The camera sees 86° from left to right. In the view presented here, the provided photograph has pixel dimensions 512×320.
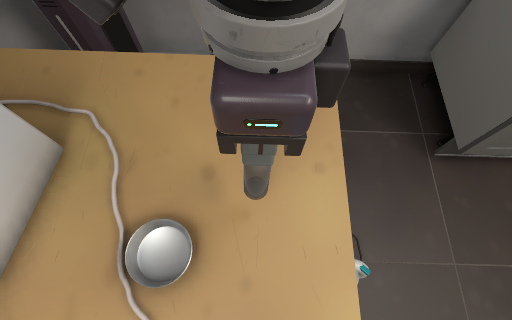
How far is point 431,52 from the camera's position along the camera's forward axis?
1.348 m

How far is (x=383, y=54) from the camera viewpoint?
1392 millimetres

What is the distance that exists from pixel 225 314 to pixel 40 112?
46.4 cm

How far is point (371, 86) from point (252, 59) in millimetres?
1511

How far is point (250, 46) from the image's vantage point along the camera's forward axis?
10.9cm

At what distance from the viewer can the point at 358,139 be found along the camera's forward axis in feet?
4.363

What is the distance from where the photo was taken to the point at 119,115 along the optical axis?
1.606 feet

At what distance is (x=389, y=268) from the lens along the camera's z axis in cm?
110.1

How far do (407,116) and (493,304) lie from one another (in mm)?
854

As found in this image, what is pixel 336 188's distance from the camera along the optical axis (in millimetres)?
443

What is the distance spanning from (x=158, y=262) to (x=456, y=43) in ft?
4.677

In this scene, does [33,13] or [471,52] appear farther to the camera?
[471,52]

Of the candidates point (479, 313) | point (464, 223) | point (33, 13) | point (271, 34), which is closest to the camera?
point (271, 34)

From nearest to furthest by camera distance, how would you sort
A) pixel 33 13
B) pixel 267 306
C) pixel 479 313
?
pixel 267 306 → pixel 33 13 → pixel 479 313

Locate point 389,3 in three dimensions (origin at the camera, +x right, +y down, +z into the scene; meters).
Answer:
(0.551, -0.646, 1.137)

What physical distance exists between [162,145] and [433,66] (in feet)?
5.043

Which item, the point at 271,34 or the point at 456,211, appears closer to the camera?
the point at 271,34

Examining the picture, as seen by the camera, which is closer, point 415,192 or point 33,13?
point 33,13

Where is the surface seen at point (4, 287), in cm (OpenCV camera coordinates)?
(-34.5, 17.5, 37.8)

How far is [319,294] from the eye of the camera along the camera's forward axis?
38.2 centimetres

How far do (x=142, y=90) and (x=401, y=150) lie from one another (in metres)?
1.209

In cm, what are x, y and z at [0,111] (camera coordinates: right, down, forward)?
(-31.9, -6.0, 34.4)

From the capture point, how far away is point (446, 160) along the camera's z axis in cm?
129.5
